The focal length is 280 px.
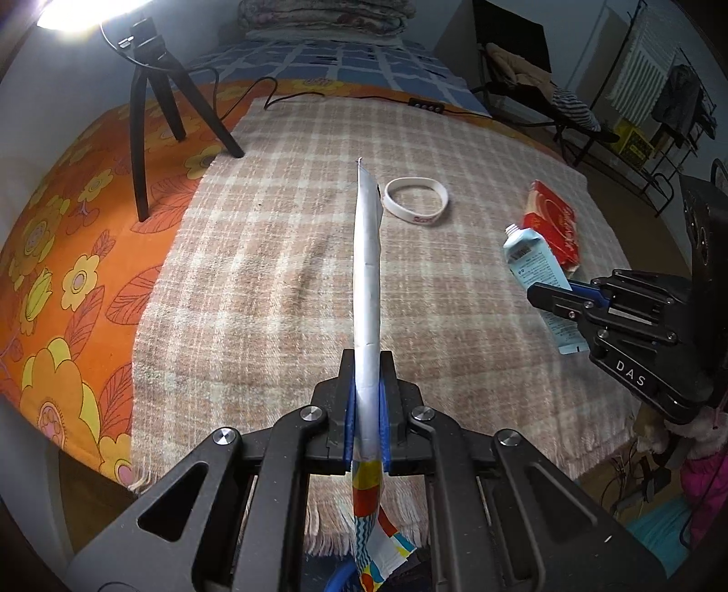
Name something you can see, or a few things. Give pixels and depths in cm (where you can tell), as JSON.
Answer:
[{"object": "plaid blanket", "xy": [272, 282], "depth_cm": 19.9}, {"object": "black tripod", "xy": [138, 121]}, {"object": "long flat silver wrapper", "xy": [367, 268], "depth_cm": 11.2}, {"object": "orange flowered sheet", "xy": [59, 254]}]

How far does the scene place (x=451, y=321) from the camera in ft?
0.685

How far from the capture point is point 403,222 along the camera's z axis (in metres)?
0.253

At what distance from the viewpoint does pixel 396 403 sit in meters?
0.083

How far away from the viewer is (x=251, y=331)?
0.178m

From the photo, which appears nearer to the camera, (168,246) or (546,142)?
(168,246)

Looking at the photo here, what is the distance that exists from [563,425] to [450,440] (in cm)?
20.6

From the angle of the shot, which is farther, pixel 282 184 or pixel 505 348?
pixel 282 184

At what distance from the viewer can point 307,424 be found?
73mm

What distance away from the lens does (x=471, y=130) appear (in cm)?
39.7

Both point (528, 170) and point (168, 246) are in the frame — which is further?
point (528, 170)

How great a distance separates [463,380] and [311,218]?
180mm

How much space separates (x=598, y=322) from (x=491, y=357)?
9.4 centimetres

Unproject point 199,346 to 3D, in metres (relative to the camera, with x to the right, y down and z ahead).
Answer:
(-0.113, 0.039, 0.165)

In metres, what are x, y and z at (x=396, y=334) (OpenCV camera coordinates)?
(0.022, 0.032, 0.196)

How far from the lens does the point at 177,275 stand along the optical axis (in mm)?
188

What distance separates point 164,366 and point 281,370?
0.086m

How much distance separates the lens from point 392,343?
0.630ft
